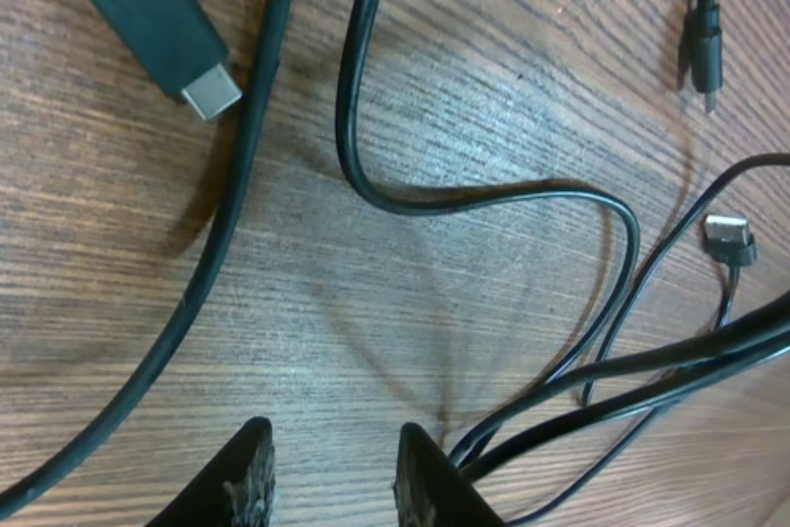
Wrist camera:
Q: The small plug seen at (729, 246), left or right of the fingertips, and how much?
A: From here, 0.147 m right.
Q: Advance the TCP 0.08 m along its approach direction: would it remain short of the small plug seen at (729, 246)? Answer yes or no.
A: Yes.
